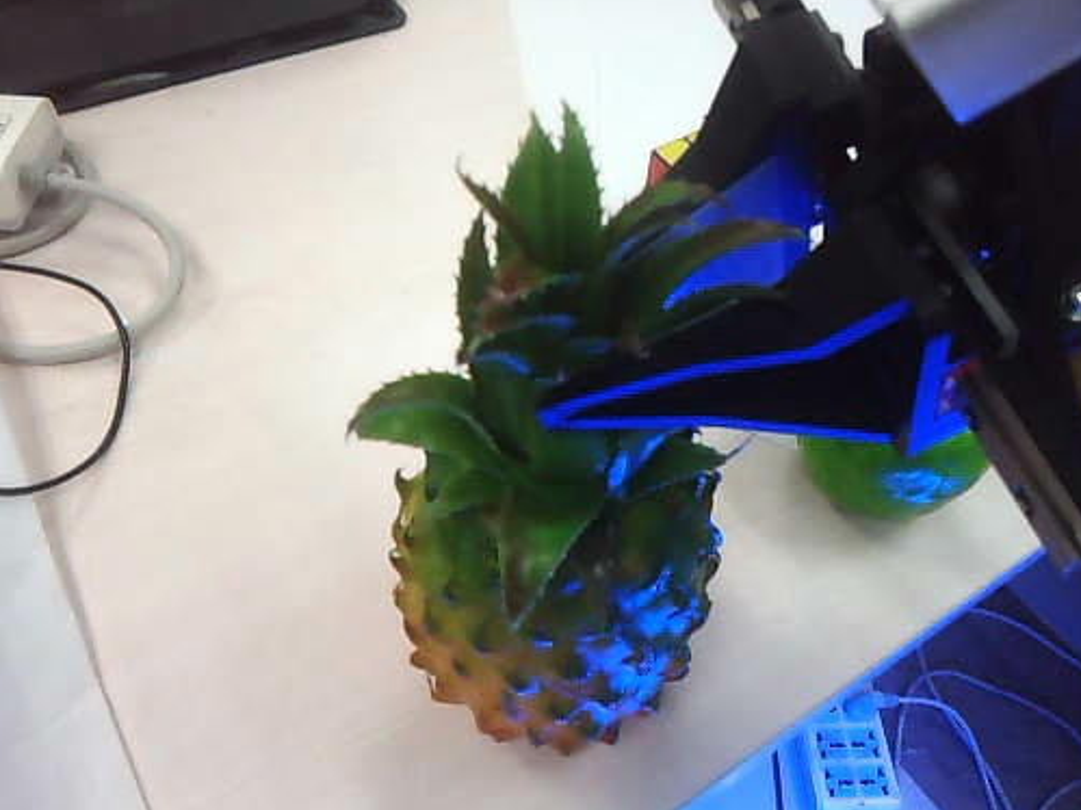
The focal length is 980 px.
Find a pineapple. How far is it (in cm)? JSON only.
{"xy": [555, 553], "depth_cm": 22.2}
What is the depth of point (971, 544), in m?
0.423
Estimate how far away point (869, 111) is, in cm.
21.0
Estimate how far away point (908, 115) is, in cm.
20.4
